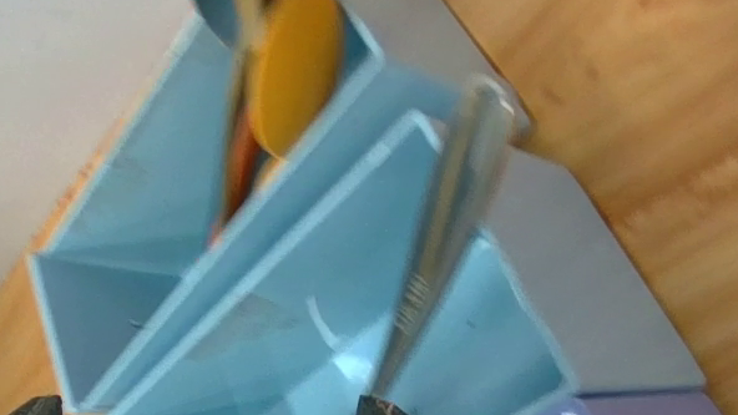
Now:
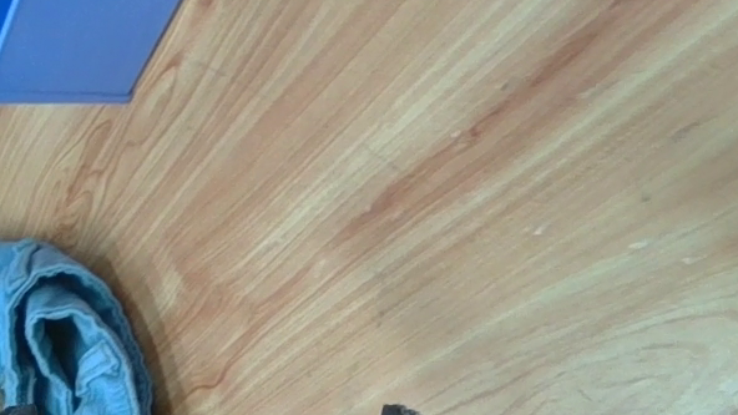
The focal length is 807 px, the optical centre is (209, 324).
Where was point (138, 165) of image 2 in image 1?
out of view
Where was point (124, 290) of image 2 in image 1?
out of view
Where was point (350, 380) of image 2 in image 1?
out of view
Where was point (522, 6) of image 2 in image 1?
out of view
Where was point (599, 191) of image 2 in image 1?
out of view
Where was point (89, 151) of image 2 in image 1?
out of view
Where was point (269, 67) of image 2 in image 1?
out of view
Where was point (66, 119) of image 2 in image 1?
out of view
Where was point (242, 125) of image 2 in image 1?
out of view
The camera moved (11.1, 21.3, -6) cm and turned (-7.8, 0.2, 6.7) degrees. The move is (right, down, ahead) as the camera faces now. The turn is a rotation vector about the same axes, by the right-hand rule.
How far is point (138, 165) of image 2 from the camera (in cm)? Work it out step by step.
Same point in image 1: out of view, so can't triangulate
Estimated depth ≈ 35.1 cm
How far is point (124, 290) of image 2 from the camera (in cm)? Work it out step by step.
Same point in image 1: out of view, so can't triangulate
Estimated depth ≈ 37.3 cm
